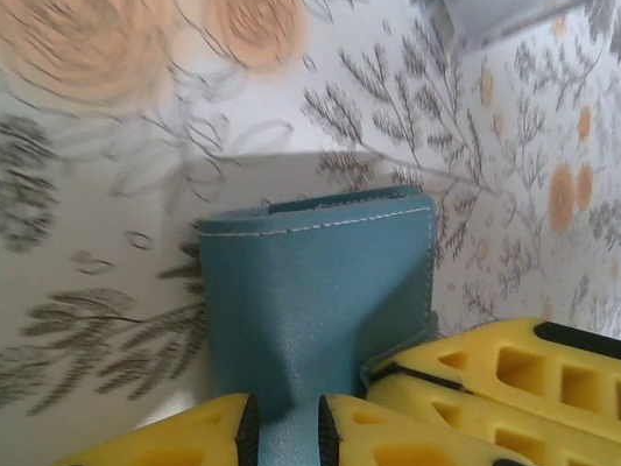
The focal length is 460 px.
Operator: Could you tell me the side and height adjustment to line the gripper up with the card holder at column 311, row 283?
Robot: Right: 0.5 cm, up: 2.1 cm
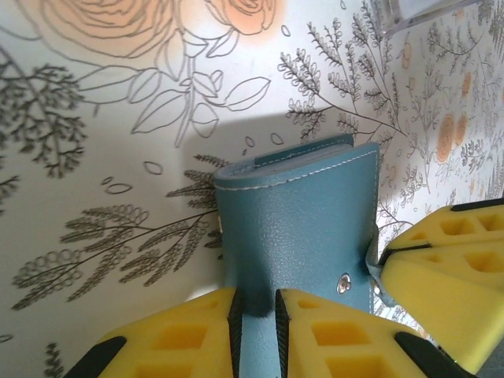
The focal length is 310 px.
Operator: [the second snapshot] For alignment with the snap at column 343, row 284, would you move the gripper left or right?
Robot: Right
